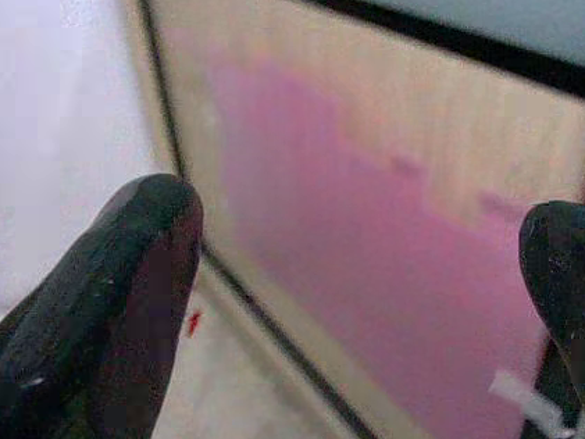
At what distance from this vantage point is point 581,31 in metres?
0.30

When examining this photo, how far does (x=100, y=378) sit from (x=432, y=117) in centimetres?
39.4

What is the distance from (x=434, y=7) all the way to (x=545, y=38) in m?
0.09

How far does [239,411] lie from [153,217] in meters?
0.93

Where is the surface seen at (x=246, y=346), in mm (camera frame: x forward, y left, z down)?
(1037, 81, 229)

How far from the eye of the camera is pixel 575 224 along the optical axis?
8.3 centimetres

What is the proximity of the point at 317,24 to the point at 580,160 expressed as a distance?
0.27 m

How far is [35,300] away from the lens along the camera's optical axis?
6.6 cm

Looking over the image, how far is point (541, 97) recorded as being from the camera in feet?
1.10

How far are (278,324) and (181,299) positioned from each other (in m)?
0.84

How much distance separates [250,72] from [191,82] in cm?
21.0

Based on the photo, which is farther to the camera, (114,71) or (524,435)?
(114,71)

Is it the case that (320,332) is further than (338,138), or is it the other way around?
(320,332)

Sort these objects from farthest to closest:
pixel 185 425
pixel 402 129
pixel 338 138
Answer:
pixel 185 425, pixel 338 138, pixel 402 129

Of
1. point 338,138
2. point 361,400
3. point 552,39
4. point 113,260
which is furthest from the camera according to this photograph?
point 361,400

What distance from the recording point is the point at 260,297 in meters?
0.93

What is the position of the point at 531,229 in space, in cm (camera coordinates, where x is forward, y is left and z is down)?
(9.6, -4.2, 0.2)

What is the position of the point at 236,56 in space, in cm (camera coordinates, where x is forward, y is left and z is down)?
(66.6, 6.6, -19.5)

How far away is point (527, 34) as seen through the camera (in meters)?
0.33

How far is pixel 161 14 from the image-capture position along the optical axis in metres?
0.83

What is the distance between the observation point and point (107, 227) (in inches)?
3.03

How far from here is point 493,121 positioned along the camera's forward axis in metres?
0.37

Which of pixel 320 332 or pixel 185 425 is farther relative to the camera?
pixel 185 425
